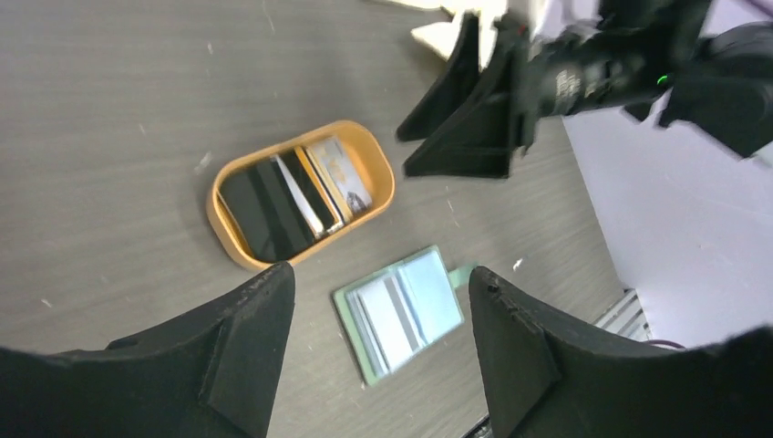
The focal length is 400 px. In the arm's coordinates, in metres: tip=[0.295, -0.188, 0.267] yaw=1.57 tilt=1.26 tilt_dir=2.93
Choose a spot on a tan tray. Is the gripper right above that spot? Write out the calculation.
Tan tray: pixel (358, 140)
Going straight down, the gripper lands at: (226, 317)
Gap right in the picture ≈ 0.109 m
Gap up in the picture ≈ 0.195 m
Picture right, in the arm's axes = (cos(yaw), sin(yaw)) = (cos(1.57), sin(1.57)) = (0.001, 1.000)
Picture up, in the arm's axes = (-sin(yaw), cos(yaw)) = (-1.000, 0.001)
Move = gap right × picture right + gap up × picture up = 0.109 × (0.001, 1.000) + 0.195 × (-1.000, 0.001) = (-0.195, 0.109) m
Target = tip + move = (0.295, -0.188) + (-0.195, 0.109) = (0.100, -0.079) m
Length of the move = √((-0.195)² + 0.109²) = 0.223 m
Lined up (within 0.02 m)? 0.223 ≥ 0.02, so no
